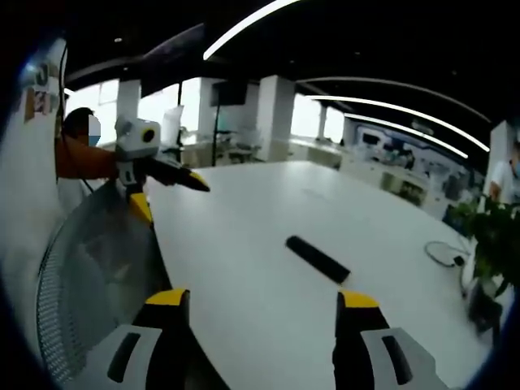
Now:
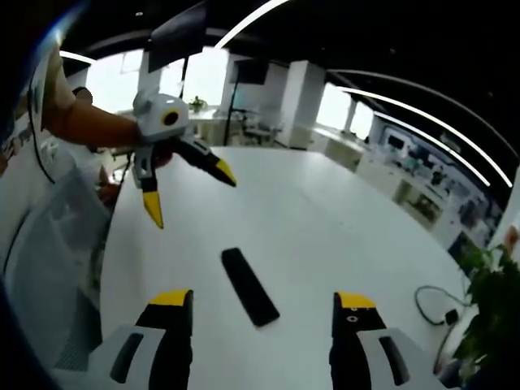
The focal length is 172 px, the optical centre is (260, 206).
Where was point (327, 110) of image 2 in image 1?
[299, 120]
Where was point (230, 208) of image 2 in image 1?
[268, 211]
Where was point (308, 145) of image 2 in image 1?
[287, 157]
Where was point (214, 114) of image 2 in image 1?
[197, 139]
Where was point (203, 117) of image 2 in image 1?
[186, 142]
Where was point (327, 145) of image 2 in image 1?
[307, 153]
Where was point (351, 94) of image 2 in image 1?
[321, 101]
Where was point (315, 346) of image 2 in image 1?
[379, 290]
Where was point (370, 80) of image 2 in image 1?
[337, 84]
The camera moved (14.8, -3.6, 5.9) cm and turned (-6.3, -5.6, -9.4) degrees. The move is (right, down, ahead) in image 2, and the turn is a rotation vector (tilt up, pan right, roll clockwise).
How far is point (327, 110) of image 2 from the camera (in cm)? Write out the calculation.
Same point in image 1: (299, 120)
Lens distortion: too large to triangulate
Depth by eye ≈ 376.7 cm
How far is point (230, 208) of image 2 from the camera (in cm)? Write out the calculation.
Same point in image 1: (268, 211)
Lens distortion: small
With the camera's turn undone = (268, 211) rotated by (6.3, 5.6, 9.4) degrees = (286, 195)
Parallax in x = 286 - 230 = 56 px
Pixels from centre = 286 - 260 = 26 px
Depth = (focal length · move right - pixels from centre · move ahead) / parallax = (172 · 14.8 - 26 · 5.9) / 56 = (2545.6 - 153.4) / 56 = 2392.2 / 56 = 42.7 cm
